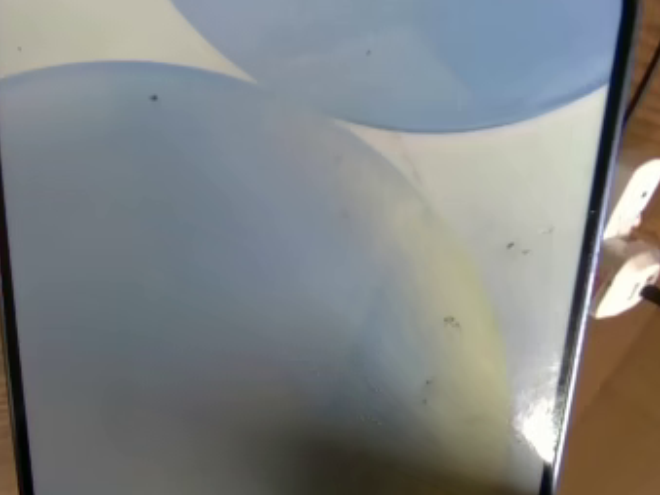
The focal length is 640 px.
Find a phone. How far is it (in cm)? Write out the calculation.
Position in the image: (302, 145)
Edges: (2, 319), (583, 319)
Apparent size = 583 − 2 = 581 px
Actual size ≈ 7.4 cm
Depth = focal length × actual size ÷ apparent size = 640 × 7.4 ÷ 581 = 8.2 cm
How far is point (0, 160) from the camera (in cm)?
7.3
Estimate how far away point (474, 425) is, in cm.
8.5
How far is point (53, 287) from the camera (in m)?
0.079
